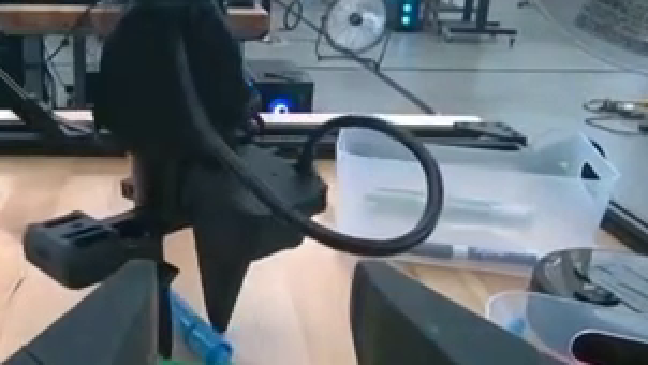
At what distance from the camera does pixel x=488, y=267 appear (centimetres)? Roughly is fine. approximately 59 centimetres
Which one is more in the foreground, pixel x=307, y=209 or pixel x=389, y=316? pixel x=389, y=316
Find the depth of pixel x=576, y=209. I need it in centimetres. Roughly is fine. approximately 59 centimetres
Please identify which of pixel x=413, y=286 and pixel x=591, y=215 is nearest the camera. pixel x=413, y=286
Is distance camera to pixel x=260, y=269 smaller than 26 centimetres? no
